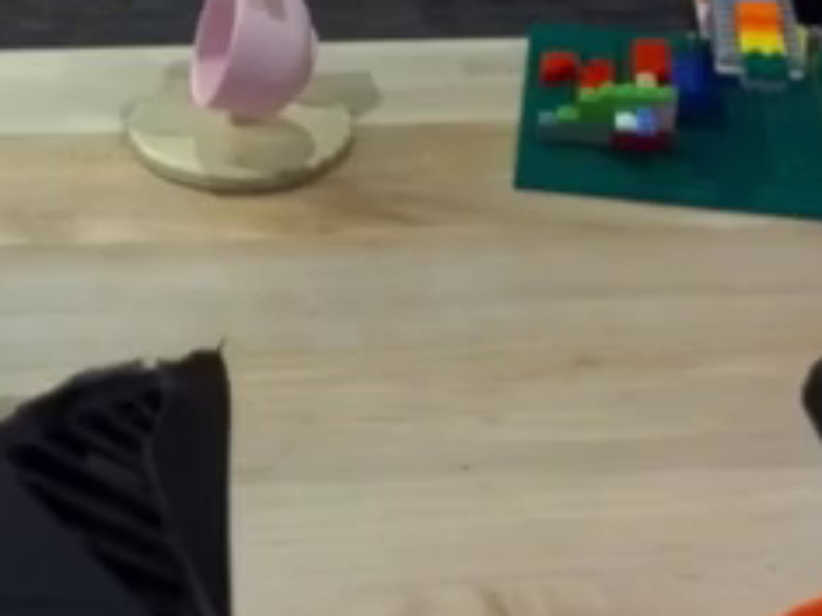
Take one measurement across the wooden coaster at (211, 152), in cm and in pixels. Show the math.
True size ≈ 10.1 cm
Edge pixels: (122, 125), (340, 159)
Size in pixels = sqrt((340 - 122)^2 + (159 - 125)^2) = 221 px
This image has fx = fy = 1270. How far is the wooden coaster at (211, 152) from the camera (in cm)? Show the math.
Distance = focal length * true size / size in pixels = 1270 * 10.1 / 221 = 58.0 cm
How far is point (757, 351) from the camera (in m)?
0.455
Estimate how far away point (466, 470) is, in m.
0.410
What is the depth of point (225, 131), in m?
0.566
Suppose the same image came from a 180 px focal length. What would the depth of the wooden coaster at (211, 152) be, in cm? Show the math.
Distance = focal length * true size / size in pixels = 180 * 10.1 / 221 = 8.2 cm
